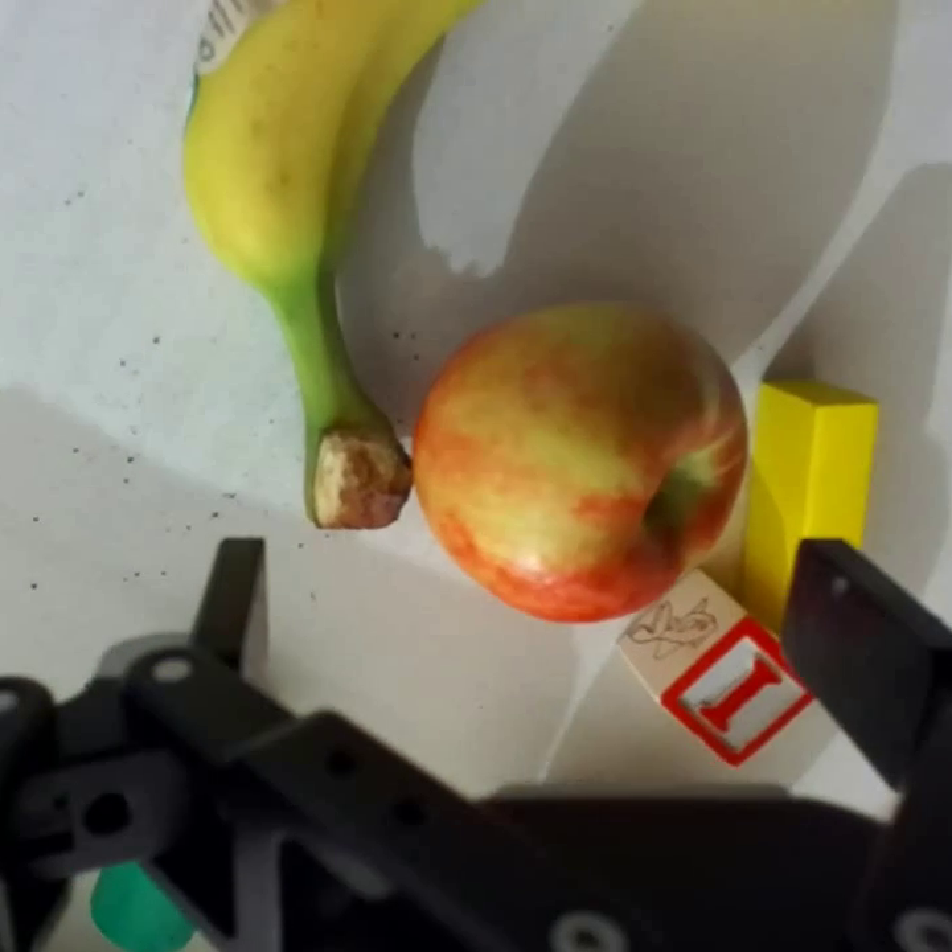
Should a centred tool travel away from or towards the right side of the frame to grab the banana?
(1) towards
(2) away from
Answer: (2)
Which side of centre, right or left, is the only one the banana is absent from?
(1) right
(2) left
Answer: (1)
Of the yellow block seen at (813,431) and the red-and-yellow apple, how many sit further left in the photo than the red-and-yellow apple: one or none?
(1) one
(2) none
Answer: (2)
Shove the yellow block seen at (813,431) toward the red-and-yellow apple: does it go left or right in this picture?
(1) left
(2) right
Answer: (1)
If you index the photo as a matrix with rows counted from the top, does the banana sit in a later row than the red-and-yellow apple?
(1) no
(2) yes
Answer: (1)
